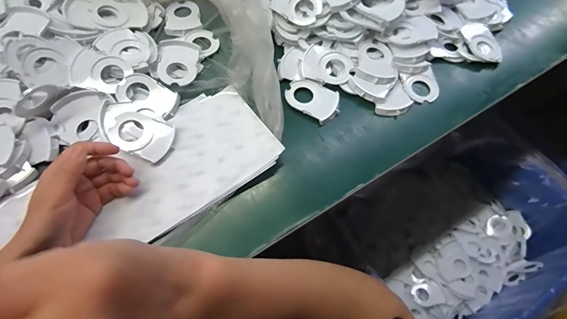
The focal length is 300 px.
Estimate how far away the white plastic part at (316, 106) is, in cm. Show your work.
Edge pixels: (289, 84), (337, 113)
Physical size ≈ 8.2 cm
Apparent size = √((337 − 289)² + (113 − 84)²) = 56 px
Distance = focal length × physical size ÷ apparent size = 300 × 8.2 ÷ 56 = 43.9 cm
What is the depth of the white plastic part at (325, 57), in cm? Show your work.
Edge pixels: (302, 59), (350, 71)
Physical size ≈ 7.5 cm
Apparent size = √((350 − 302)² + (71 − 59)²) = 49 px
Distance = focal length × physical size ÷ apparent size = 300 × 7.5 ÷ 49 = 45.9 cm
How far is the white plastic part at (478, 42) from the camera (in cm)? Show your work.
Edge pixels: (470, 23), (495, 62)
Physical size ≈ 7.8 cm
Apparent size = √((495 − 470)² + (62 − 23)²) = 46 px
Distance = focal length × physical size ÷ apparent size = 300 × 7.8 ÷ 46 = 50.9 cm
